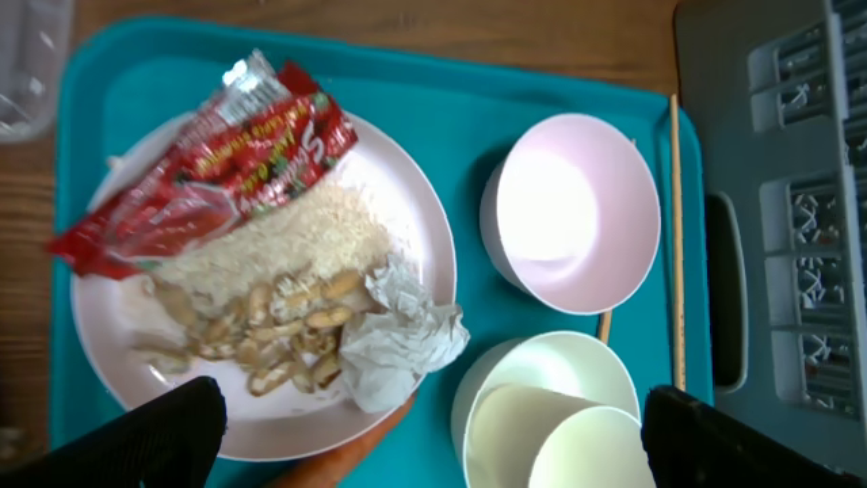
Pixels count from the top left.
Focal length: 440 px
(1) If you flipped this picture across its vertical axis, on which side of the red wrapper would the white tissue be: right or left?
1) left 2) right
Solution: 1
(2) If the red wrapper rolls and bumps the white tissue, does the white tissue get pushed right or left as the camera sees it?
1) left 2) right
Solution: 2
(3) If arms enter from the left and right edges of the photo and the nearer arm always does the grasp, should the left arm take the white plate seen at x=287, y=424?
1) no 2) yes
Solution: 2
